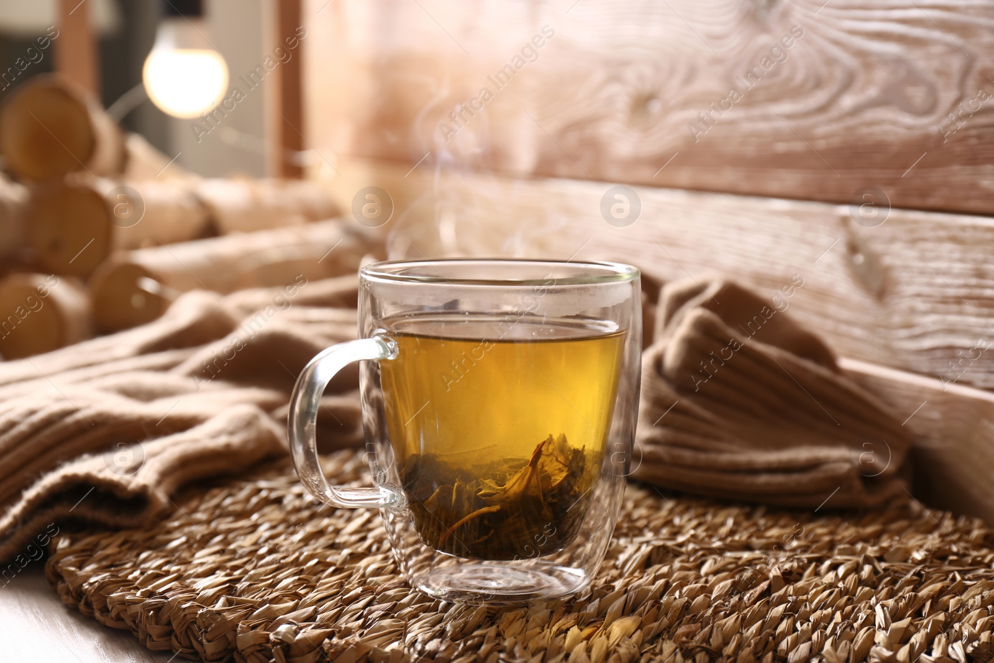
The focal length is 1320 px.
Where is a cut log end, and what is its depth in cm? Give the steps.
Pixel: (69, 230)
Opposite edges: (54, 186), (84, 275)
Apparent size = √((84 - 54)² + (275 - 186)²) = 94 px
Physical size ≈ 5.5 cm
Depth = focal length × physical size / apparent size = 1320 × 5.5 / 94 = 77.2 cm
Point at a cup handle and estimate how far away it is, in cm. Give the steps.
Pixel: (309, 422)
Opposite edges: (327, 503), (337, 344)
Apparent size = √((337 - 327)² + (503 - 344)²) = 159 px
Physical size ≈ 4.7 cm
Depth = focal length × physical size / apparent size = 1320 × 4.7 / 159 = 39.0 cm
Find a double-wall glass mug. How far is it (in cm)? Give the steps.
Pixel: (489, 420)
Opposite edges: (480, 603), (498, 260)
Apparent size = √((498 - 480)² + (603 - 260)²) = 343 px
Physical size ≈ 10.2 cm
Depth = focal length × physical size / apparent size = 1320 × 10.2 / 343 = 39.3 cm
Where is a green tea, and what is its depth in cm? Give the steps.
Pixel: (500, 429)
Opposite edges: (465, 557), (532, 322)
Apparent size = √((532 - 465)² + (557 - 322)²) = 244 px
Physical size ≈ 7.2 cm
Depth = focal length × physical size / apparent size = 1320 × 7.2 / 244 = 39.0 cm
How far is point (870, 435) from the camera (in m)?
0.501
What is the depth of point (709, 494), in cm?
48.8
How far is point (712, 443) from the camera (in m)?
0.490
